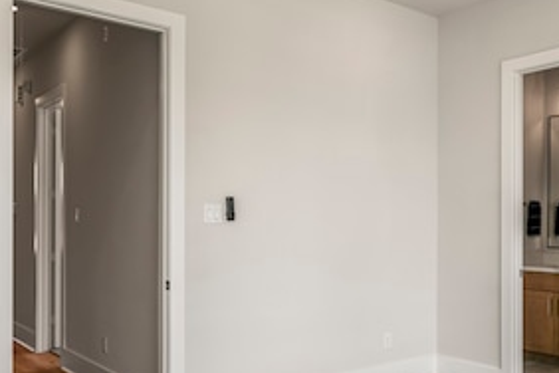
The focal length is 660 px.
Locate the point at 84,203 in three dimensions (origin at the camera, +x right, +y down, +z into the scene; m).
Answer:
(-1.43, 0.14, 5.32)

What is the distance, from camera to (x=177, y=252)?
3.75 metres

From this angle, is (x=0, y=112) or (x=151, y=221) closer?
(x=0, y=112)

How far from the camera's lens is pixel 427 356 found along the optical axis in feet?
16.0

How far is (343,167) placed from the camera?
178 inches

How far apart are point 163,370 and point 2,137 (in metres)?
1.45

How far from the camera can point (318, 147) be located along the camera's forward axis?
4390mm

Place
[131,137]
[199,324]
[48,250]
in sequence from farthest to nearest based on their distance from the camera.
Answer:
[48,250], [131,137], [199,324]

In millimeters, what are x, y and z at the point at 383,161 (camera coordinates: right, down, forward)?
(753, -176, 4714)

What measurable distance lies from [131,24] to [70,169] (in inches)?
89.4

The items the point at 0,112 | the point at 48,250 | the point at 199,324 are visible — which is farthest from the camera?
the point at 48,250

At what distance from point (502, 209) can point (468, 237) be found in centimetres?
38

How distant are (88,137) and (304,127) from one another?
1816 mm

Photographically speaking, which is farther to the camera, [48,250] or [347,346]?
[48,250]

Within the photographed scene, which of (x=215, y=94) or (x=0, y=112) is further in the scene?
(x=215, y=94)

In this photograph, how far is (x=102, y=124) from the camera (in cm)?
502

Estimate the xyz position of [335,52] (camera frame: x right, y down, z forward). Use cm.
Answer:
(39, -89, 450)

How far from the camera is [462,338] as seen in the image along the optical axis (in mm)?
4715

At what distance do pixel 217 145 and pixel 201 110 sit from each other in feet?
0.72

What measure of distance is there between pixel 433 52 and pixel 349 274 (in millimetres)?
1847

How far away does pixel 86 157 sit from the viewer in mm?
5281

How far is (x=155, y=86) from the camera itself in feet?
13.8

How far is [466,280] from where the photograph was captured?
15.4 ft
